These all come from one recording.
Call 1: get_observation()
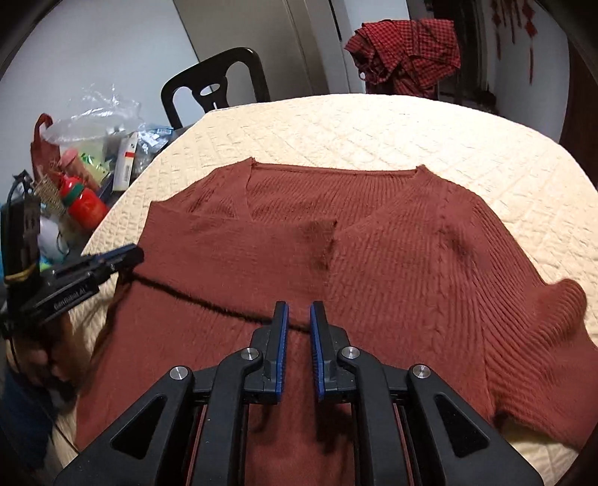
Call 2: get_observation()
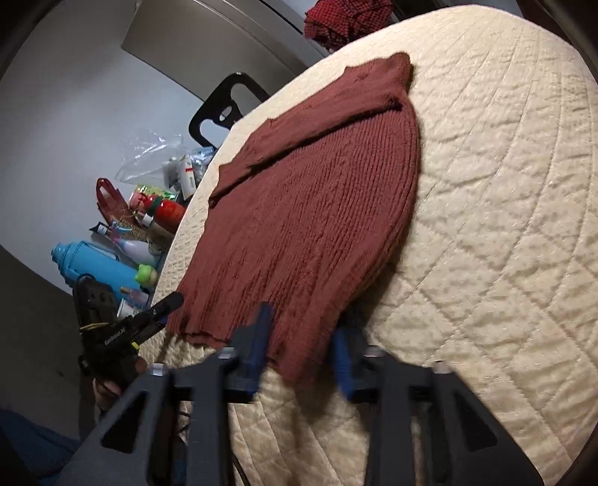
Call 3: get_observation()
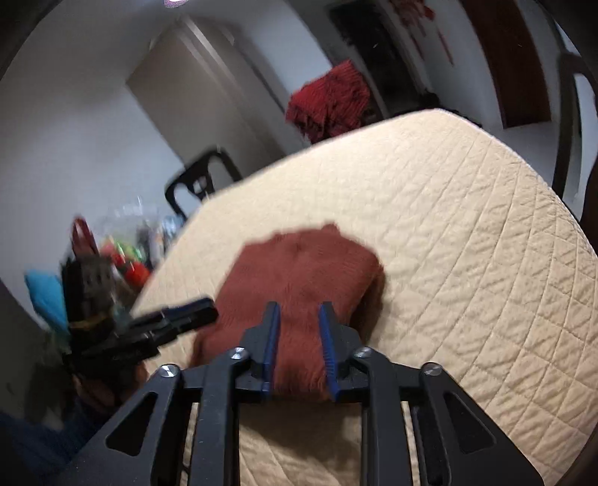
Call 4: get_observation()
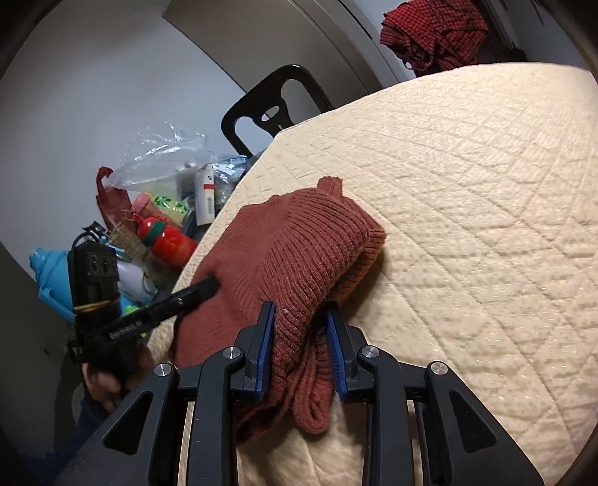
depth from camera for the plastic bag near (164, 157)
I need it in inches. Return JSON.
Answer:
{"result_in": 15.8}
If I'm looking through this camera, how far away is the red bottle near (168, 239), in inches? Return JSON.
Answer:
{"result_in": 15.6}
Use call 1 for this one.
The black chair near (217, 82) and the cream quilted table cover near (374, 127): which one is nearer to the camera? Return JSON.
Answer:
{"result": "cream quilted table cover"}
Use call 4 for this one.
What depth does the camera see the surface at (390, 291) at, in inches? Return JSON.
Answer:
{"result_in": 4.9}
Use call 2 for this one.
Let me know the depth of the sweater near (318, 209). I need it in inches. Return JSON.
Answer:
{"result_in": 6.6}
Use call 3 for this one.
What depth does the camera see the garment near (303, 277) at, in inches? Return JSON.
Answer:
{"result_in": 8.3}
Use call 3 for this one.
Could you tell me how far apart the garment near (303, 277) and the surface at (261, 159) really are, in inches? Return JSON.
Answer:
{"result_in": 45.4}
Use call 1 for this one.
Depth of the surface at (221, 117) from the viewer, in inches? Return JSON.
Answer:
{"result_in": 18.6}
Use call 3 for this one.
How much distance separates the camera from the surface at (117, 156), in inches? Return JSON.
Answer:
{"result_in": 35.6}
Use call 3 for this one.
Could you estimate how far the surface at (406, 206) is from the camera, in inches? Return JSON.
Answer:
{"result_in": 10.1}
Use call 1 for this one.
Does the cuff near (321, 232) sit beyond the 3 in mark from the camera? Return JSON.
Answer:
{"result": true}
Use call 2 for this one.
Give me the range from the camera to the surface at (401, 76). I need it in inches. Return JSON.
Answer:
{"result_in": 6.5}
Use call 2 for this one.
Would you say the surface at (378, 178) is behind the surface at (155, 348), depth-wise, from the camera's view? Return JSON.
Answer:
{"result": false}
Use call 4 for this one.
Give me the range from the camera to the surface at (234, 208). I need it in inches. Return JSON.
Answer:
{"result_in": 16.5}
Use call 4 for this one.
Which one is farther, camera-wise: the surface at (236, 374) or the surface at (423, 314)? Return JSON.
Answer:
{"result": "surface at (423, 314)"}
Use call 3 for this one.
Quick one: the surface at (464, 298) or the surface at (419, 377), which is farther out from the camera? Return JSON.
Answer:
{"result": "surface at (464, 298)"}
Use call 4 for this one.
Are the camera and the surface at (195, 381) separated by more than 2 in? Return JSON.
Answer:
{"result": true}
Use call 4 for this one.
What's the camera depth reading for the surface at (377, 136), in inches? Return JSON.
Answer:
{"result_in": 9.7}
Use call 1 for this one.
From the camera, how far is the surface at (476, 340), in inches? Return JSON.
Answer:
{"result_in": 3.7}
